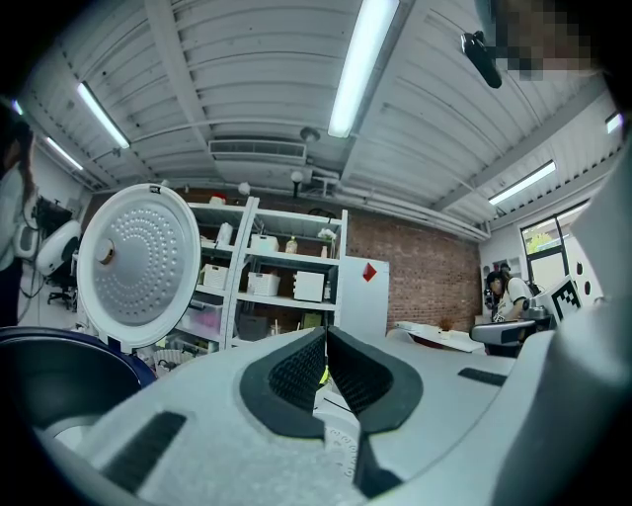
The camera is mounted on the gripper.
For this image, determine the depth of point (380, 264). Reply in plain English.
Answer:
Point (380, 264) sits 1.503 metres from the camera.
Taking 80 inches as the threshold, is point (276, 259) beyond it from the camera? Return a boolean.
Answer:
False
